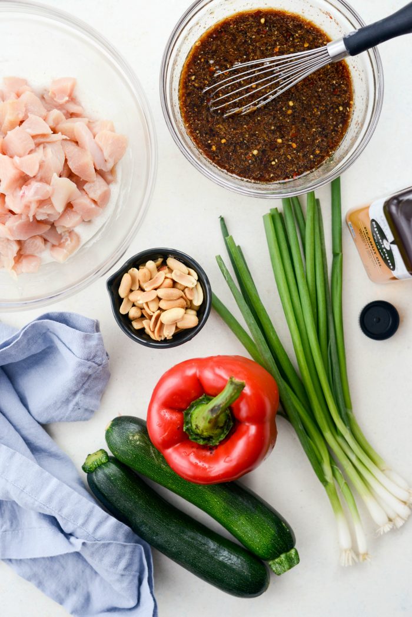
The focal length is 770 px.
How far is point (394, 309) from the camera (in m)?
0.570
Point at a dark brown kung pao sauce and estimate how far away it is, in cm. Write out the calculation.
Position in the image: (278, 120)
Edge pixels: (213, 26), (314, 168)
Size in pixels = sqrt((314 - 213)**2 + (168 - 26)**2) = 174 px
True size ~ 12.4 cm
Depth = focal length * true size / size in pixels = 770 * 12.4 / 174 = 54.9 cm
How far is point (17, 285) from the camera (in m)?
0.561
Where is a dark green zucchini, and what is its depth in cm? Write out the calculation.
Position in the image: (209, 497)
Edge pixels: (108, 427), (298, 556)
Size in pixels = sqrt((298 - 108)**2 + (556 - 427)**2) = 230 px
True size ~ 16.8 cm
Depth = focal length * true size / size in pixels = 770 * 16.8 / 230 = 56.2 cm
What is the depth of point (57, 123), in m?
0.523
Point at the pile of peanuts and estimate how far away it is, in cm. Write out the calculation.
Position in the image: (161, 297)
Edge pixels: (119, 290), (200, 304)
Size in pixels = sqrt((200 - 119)**2 + (304 - 290)**2) = 82 px
True size ~ 5.8 cm
Depth = focal length * true size / size in pixels = 770 * 5.8 / 82 = 54.5 cm
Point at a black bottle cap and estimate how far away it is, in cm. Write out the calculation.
Position in the image: (379, 320)
Edge pixels: (372, 338), (386, 302)
Size in pixels = sqrt((386 - 372)**2 + (338 - 302)**2) = 39 px
True size ~ 2.9 cm
Depth = focal length * true size / size in pixels = 770 * 2.9 / 39 = 57.3 cm
